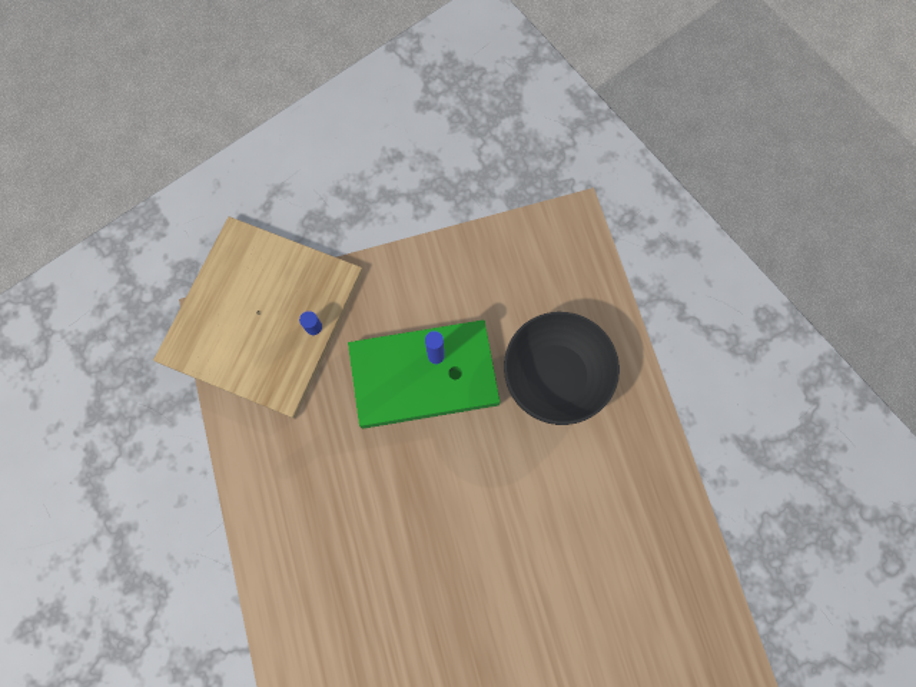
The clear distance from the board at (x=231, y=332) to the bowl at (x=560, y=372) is 15.1 centimetres.
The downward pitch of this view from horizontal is 75°.
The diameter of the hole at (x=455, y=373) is 1.2 centimetres.
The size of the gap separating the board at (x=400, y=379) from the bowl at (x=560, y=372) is 0.9 centimetres.
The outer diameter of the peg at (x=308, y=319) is 1.5 centimetres.
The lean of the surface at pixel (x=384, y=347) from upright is 90°.
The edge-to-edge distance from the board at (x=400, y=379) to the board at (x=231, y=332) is 1.8 centimetres.
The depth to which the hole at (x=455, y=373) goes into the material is 1.5 centimetres.
